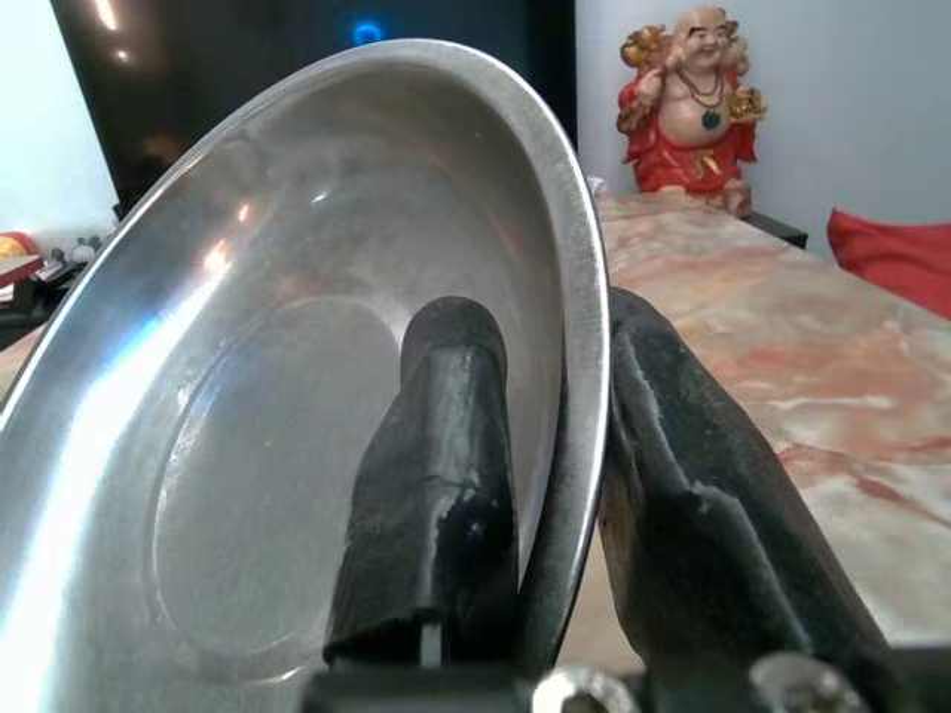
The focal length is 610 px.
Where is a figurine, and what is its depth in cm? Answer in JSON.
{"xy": [711, 118], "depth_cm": 131.8}
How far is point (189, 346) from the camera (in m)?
0.198
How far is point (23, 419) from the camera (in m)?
0.184
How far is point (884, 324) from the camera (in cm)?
50.1
